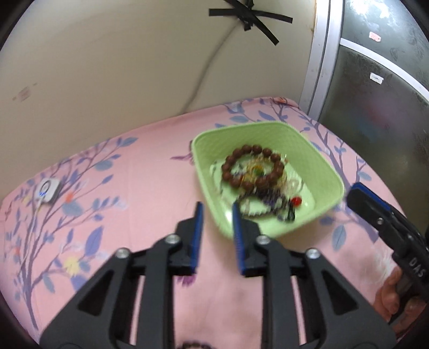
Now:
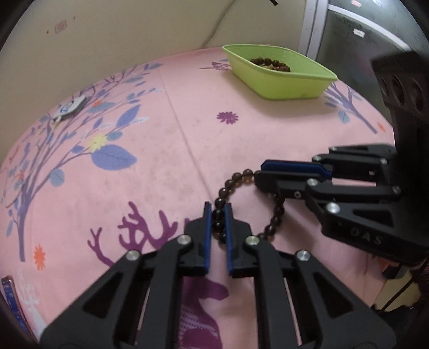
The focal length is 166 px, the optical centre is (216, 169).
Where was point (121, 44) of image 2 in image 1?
[89, 115]
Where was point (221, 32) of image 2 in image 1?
[206, 90]
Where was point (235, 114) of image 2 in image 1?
hidden
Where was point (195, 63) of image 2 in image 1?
[170, 145]
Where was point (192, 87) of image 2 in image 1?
[155, 208]
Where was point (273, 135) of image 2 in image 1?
[231, 301]
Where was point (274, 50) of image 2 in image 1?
[268, 128]
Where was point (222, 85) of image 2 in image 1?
[190, 205]
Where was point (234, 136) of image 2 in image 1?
[188, 302]
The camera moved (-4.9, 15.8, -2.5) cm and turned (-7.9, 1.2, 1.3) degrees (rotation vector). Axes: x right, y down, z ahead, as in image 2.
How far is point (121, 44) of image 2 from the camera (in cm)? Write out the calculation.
Same point in image 1: (89, 115)
Lens distortion: too large to triangulate
Estimated depth ≈ 25.9 cm
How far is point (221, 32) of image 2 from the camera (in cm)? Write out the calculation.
Same point in image 1: (206, 90)
Lens distortion: too large to triangulate
Estimated depth ≈ 34.3 cm
